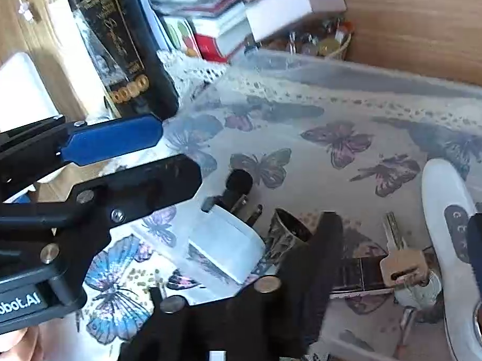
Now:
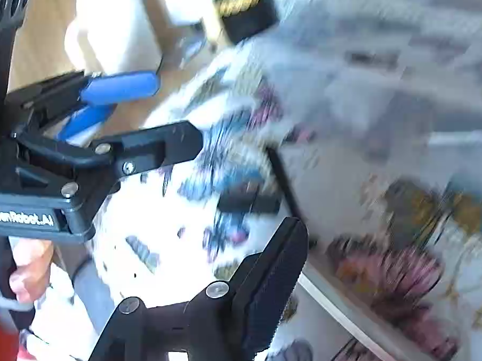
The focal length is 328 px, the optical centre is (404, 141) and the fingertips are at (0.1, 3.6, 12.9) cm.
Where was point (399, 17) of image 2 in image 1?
[294, 101]
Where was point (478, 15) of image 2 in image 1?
[386, 94]
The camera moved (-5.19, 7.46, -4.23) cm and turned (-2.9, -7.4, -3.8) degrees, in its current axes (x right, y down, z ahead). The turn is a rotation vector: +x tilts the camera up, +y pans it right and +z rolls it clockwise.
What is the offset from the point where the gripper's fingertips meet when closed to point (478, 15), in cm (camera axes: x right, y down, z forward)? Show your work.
Match in image 1: (386, 94)
Lens distortion: too large to triangulate
Depth by eye ≈ 31.0 cm
Right of the camera ≈ 7.5 cm
Down from the camera ≈ -12.8 cm
From the fingertips = (right, down, depth) - fingertips = (7.5, -12.8, 31.0) - (0.1, 3.6, 12.9) = (7.4, -16.4, 18.1) cm
Would closing now pinch that exact spot? no
